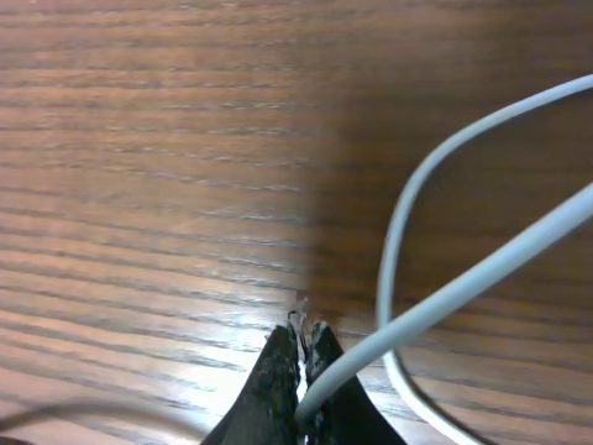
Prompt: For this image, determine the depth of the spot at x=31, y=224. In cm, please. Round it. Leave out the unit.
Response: 13

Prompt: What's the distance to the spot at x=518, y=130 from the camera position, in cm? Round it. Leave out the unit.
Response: 10

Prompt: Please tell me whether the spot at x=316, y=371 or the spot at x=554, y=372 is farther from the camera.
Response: spot at x=554, y=372

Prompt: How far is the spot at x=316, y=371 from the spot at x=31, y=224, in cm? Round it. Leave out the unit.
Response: 11

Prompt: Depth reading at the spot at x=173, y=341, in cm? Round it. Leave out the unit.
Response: 12

